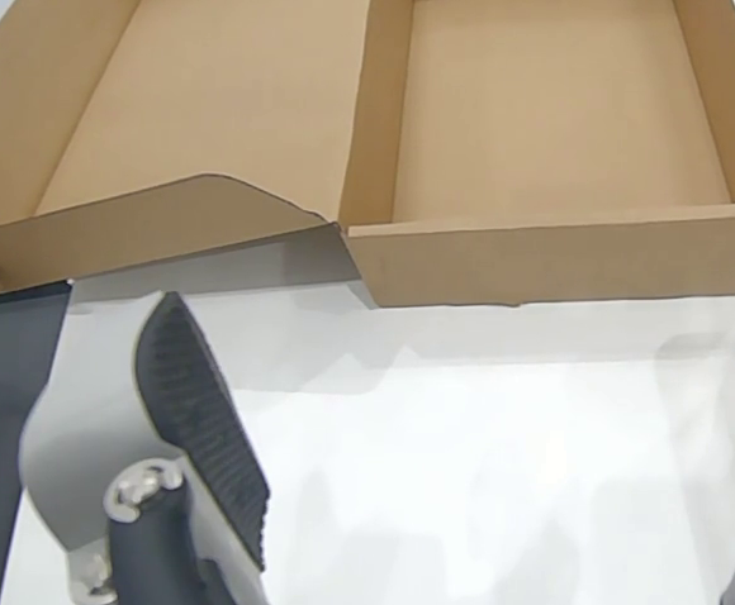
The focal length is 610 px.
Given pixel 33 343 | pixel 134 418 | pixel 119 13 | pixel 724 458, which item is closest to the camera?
pixel 134 418

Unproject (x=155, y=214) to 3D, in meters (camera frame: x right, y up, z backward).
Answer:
(-0.093, 0.039, -0.281)

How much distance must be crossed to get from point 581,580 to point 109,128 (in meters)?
0.38

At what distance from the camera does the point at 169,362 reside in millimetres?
103

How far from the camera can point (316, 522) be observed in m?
0.28

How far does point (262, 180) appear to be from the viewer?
318 millimetres

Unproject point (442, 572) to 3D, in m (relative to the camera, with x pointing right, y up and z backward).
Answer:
(0.032, -0.116, -0.256)

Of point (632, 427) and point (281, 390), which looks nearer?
point (632, 427)

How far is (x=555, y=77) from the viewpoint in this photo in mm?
396

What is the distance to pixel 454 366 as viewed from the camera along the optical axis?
306 millimetres

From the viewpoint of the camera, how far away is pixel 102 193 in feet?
1.22

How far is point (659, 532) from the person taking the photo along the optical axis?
0.804 ft

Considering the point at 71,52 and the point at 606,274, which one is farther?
the point at 71,52

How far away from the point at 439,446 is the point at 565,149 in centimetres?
19.9

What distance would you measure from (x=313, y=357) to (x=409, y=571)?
4.66 inches

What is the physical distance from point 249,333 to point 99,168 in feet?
0.47

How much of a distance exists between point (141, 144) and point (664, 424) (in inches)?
13.05

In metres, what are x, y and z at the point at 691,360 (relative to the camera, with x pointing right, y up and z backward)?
(0.160, -0.028, -0.282)

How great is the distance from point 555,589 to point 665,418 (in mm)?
94

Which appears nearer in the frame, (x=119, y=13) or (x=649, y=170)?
(x=649, y=170)

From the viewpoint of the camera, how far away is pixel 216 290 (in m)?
0.36

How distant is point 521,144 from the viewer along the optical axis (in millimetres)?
369

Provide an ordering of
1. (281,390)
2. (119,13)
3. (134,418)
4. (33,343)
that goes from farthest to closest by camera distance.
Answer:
(119,13) → (33,343) → (281,390) → (134,418)
